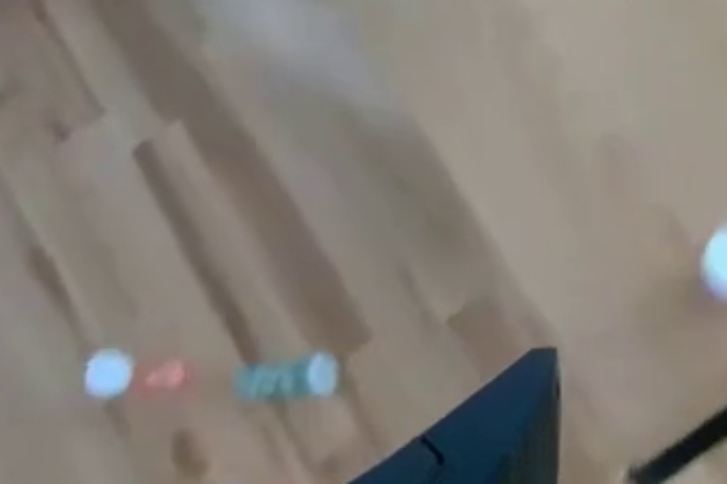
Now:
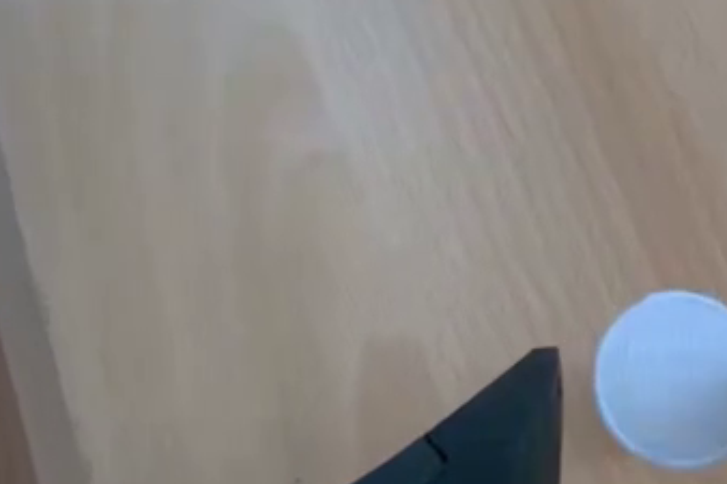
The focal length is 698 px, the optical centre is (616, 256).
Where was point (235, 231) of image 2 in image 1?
[516, 100]
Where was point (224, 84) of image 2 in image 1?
[490, 30]
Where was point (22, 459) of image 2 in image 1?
[353, 306]
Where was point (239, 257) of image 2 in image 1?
[522, 112]
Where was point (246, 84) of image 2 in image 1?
[501, 28]
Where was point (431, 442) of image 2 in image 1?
on the gripper
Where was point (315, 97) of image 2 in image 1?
[537, 28]
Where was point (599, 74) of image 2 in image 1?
out of view
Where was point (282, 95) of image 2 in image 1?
[521, 30]
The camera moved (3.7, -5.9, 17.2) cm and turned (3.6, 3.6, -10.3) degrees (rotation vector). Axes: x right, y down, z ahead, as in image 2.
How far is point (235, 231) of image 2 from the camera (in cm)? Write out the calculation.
Match in image 1: (516, 100)
Lens distortion: small
Corrected for the turn = (516, 100) rotated by (-3.6, -3.6, 10.3) degrees = (498, 125)
Parallax in x = 498 - 235 = 263 px
Pixels from centre = 498 - 616 = -118 px
Depth = (focal length * move right - pixels from centre * move ahead) / parallax = (698 * 3.7 - (-118) * 17.2) / 263 = (2582.6 - (-2029.6)) / 263 = 4612.2 / 263 = 17.5 cm
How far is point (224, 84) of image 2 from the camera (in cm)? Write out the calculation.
Match in image 1: (490, 30)
Lens distortion: small
Corrected for the turn = (490, 30) rotated by (-3.6, -3.6, 10.3) degrees = (486, 53)
Parallax in x = 486 - 224 = 262 px
Pixels from centre = 486 - 616 = -130 px
Depth = (focal length * move right - pixels from centre * move ahead) / parallax = (698 * 3.7 - (-130) * 17.2) / 262 = (2582.6 - (-2236)) / 262 = 4818.6 / 262 = 18.4 cm
